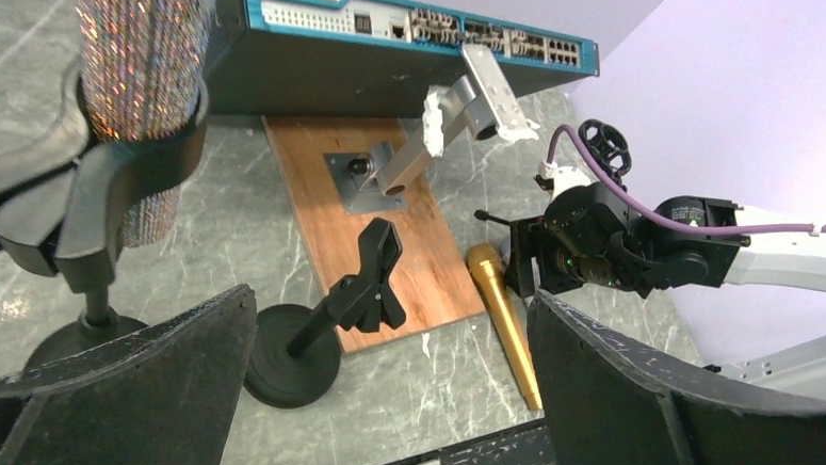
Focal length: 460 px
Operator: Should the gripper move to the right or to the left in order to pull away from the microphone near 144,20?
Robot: right
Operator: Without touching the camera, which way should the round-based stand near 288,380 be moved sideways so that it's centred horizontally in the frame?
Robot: right
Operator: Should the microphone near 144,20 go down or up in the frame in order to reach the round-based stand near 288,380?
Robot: down
